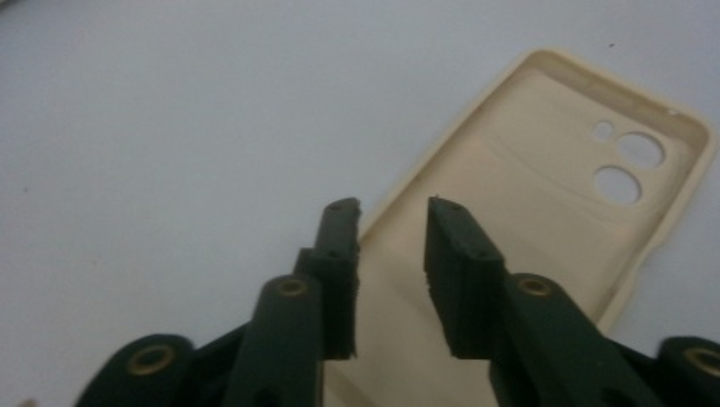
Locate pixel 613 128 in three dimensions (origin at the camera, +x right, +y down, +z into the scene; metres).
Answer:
(0.104, -0.031, 0.150)

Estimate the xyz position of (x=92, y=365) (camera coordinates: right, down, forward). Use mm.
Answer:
(-90, 55, 124)

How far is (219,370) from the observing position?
0.063 metres

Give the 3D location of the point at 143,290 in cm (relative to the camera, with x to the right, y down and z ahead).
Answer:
(-7.9, 3.2, 13.4)

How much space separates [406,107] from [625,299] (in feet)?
0.356

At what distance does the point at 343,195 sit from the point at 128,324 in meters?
0.090

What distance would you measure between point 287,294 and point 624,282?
0.382 feet

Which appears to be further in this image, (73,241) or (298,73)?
(298,73)

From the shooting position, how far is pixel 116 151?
0.532 ft

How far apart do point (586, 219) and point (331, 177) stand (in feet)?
0.318

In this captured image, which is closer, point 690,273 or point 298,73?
point 690,273

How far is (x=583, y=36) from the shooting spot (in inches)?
6.87

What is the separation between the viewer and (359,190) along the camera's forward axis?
0.147m

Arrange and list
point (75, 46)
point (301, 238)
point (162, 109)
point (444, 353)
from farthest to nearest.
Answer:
point (75, 46)
point (162, 109)
point (301, 238)
point (444, 353)

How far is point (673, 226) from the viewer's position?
5.11 inches

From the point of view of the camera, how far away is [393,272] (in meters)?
0.132

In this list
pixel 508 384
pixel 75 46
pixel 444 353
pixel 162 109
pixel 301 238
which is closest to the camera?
pixel 508 384

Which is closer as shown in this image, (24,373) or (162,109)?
(24,373)

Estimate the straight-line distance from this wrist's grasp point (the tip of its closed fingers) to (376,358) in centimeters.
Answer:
4.5

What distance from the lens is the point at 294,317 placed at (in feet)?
0.203

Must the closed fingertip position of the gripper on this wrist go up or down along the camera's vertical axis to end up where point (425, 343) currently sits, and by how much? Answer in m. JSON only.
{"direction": "down", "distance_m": 0.039}

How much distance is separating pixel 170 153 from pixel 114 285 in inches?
2.30

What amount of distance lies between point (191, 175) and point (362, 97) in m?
0.082

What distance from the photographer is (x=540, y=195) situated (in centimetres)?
13.9

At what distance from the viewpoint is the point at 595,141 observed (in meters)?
0.148

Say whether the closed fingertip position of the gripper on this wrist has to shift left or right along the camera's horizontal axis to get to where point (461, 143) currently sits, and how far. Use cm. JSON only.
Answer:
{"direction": "right", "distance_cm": 3.3}

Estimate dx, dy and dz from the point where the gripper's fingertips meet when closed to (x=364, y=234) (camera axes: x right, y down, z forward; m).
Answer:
(-0.007, 0.005, 0.026)
